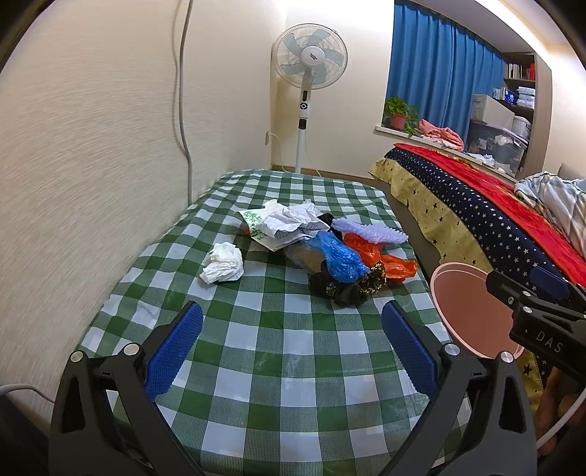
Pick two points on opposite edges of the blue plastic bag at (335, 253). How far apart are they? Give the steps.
Physical size ~ 7.3 cm
Opposite edges: (318, 232), (357, 280)
Apparent size = sqrt((357 - 318)**2 + (280 - 232)**2) = 62 px
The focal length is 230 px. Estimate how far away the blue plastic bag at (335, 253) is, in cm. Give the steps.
Distance from the camera = focal length * physical size / apparent size = 230 * 7.3 / 62 = 27.1 cm
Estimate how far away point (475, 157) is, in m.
1.487
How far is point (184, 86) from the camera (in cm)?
32.5
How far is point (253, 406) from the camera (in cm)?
15.4
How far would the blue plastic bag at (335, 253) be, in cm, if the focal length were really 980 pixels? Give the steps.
Distance from the camera = focal length * physical size / apparent size = 980 * 7.3 / 62 = 115.4 cm
